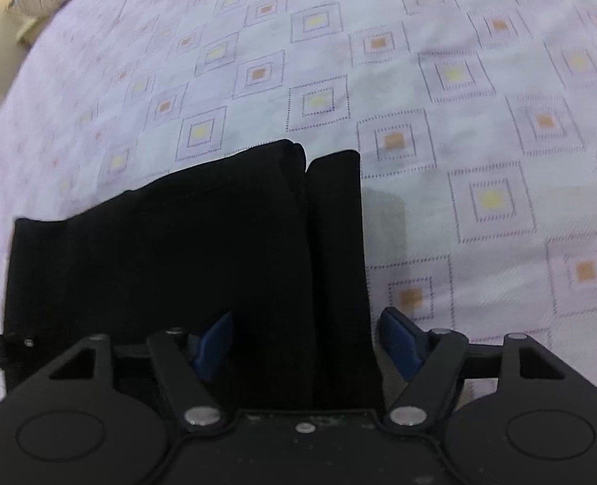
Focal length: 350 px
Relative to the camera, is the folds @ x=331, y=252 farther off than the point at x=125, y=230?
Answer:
nope
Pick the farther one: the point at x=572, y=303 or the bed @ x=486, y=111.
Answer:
bed @ x=486, y=111
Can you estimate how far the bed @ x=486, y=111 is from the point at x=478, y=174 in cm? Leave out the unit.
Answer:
3.4
